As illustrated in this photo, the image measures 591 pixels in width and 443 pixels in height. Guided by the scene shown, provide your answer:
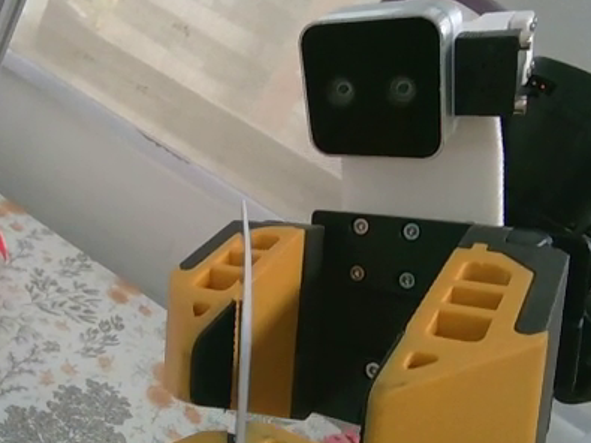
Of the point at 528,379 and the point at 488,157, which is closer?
the point at 528,379

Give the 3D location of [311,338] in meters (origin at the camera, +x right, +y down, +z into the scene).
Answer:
(0.005, 0.037, 0.186)

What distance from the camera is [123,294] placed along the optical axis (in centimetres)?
72.6

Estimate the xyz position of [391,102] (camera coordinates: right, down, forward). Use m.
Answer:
(0.027, -0.034, 0.176)

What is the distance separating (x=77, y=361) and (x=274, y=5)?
19.25 inches

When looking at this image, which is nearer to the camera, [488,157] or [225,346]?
[225,346]

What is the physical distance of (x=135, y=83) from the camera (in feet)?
2.628

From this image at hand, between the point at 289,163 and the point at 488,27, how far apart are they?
0.612 metres

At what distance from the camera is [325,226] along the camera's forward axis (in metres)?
0.194

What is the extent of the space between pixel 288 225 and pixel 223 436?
9.6 cm

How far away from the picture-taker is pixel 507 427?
0.114m

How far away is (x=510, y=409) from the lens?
0.114m

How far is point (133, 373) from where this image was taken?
59.5cm

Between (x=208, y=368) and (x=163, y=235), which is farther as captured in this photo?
(x=163, y=235)

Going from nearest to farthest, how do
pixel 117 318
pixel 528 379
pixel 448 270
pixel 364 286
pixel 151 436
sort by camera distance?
pixel 528 379
pixel 448 270
pixel 364 286
pixel 151 436
pixel 117 318

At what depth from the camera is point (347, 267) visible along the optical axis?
19.1cm

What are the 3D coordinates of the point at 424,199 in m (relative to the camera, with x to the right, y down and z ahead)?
(0.039, -0.007, 0.190)

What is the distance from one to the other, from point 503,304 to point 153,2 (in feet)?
2.477

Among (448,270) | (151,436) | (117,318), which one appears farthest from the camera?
(117,318)

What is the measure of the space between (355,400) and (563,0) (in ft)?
2.061

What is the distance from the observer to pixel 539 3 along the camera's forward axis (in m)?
0.681

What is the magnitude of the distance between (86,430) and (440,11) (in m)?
0.458

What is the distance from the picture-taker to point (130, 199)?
2.713 ft
